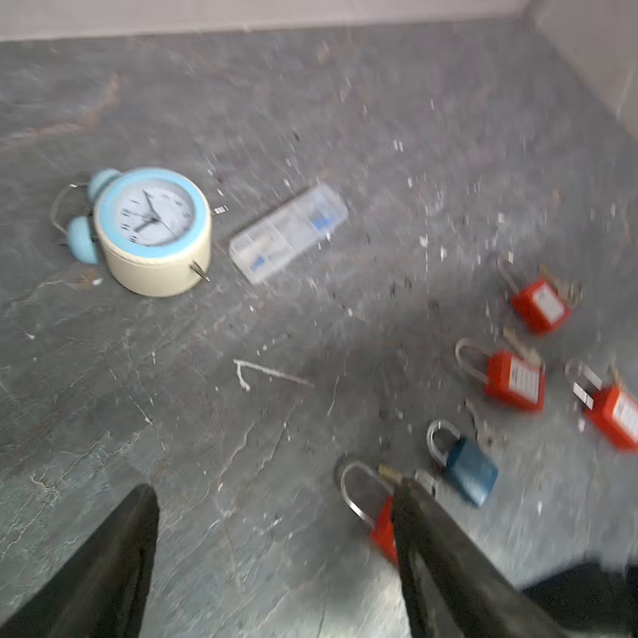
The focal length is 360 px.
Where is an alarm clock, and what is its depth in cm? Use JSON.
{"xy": [146, 222], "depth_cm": 26.3}
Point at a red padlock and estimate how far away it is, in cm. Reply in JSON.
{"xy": [380, 535], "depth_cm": 25.4}
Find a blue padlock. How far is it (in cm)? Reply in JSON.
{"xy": [469, 468], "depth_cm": 28.8}
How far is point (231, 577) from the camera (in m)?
0.236
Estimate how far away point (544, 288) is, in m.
0.379
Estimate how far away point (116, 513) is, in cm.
8.1
